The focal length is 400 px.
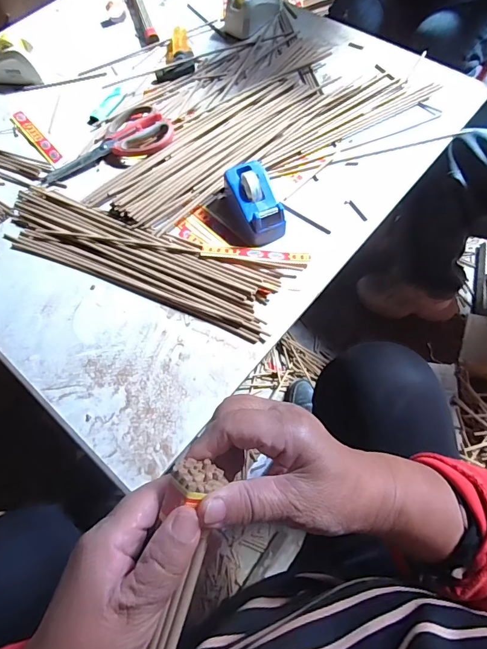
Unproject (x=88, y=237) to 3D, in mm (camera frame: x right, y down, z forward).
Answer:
(-206, -117, 517)

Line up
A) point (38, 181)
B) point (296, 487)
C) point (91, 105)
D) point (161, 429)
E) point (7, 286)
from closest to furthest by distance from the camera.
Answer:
point (296, 487)
point (161, 429)
point (7, 286)
point (38, 181)
point (91, 105)

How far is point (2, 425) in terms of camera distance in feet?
2.924

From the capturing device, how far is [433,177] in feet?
2.338

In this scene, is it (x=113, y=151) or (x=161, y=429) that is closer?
(x=161, y=429)

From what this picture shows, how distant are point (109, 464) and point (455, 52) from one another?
2.802 ft

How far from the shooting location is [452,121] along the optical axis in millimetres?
595

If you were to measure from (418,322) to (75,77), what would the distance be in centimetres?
86.9

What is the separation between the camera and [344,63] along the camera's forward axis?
65.6 centimetres

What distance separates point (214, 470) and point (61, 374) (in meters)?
0.296

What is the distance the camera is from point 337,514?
22.3cm

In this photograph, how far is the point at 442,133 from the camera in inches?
22.96

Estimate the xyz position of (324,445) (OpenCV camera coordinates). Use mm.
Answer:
(45, 67, 226)

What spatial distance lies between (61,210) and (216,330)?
0.932 feet

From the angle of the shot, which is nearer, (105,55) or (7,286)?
(7,286)

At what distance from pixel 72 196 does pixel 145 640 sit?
1.717 feet

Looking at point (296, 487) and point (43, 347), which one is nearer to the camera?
point (296, 487)

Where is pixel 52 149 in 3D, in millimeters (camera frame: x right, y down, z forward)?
(-292, -267, 587)

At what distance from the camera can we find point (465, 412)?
0.665 m

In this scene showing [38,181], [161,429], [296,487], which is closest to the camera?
[296,487]

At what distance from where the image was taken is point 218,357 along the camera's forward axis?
1.499ft

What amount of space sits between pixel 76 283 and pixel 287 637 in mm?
421

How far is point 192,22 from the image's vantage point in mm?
710
